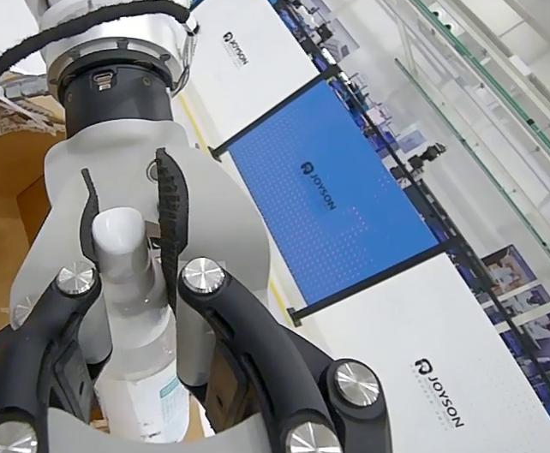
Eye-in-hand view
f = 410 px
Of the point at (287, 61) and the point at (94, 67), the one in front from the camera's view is the point at (94, 67).
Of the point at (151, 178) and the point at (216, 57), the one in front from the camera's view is the point at (151, 178).
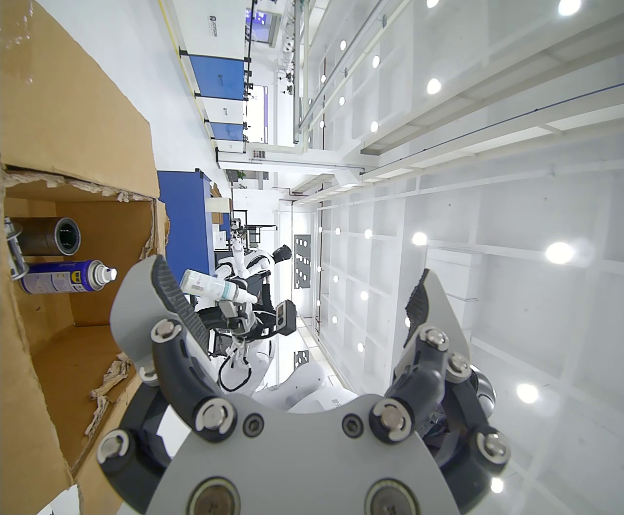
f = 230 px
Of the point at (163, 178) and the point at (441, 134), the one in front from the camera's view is the point at (163, 178).
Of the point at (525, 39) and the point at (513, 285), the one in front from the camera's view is the point at (525, 39).
